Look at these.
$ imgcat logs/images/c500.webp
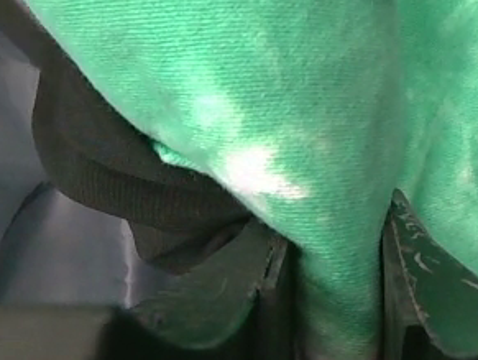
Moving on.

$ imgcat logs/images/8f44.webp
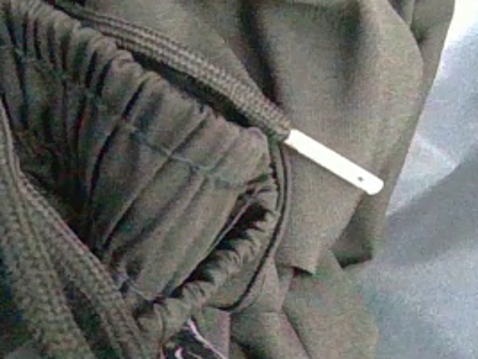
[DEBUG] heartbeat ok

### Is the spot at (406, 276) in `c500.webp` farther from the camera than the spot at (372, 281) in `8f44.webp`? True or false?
False

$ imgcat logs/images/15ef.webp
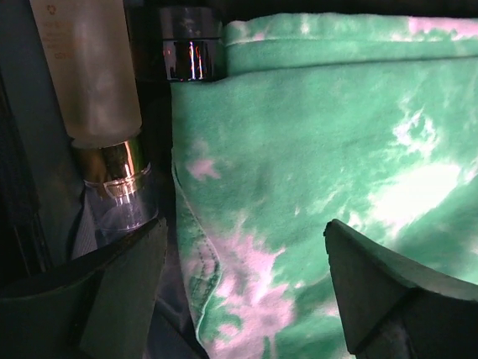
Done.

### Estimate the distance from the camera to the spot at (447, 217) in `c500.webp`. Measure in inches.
Approximately 6.3 in

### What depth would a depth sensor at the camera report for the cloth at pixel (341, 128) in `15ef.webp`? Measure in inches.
Approximately 7.2 in

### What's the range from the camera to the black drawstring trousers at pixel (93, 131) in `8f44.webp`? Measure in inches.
Approximately 3.9 in

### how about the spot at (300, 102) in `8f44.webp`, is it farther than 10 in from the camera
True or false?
False

